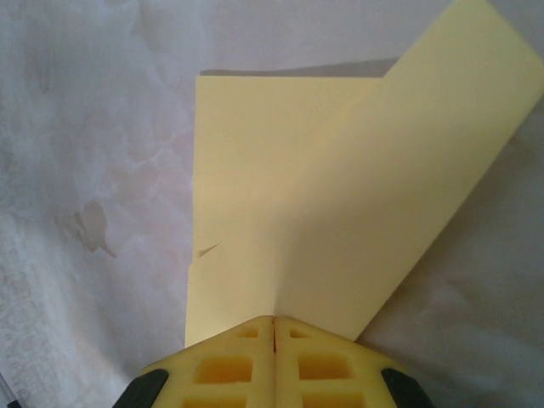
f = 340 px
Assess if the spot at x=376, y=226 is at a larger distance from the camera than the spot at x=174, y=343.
No.
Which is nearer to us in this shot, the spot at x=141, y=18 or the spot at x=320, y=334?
spot at x=320, y=334
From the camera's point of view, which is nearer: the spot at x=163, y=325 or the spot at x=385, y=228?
spot at x=385, y=228
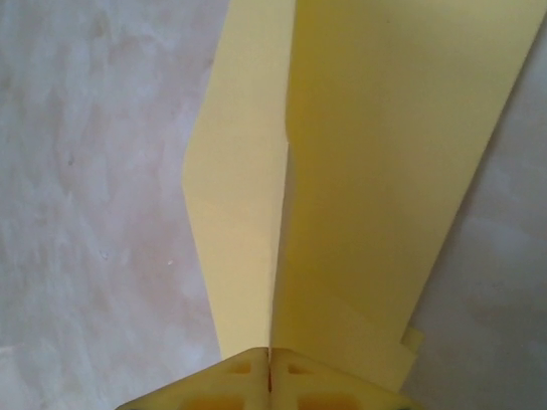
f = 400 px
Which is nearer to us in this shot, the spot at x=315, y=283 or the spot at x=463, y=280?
spot at x=463, y=280
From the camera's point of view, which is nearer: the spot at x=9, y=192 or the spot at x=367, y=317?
spot at x=367, y=317
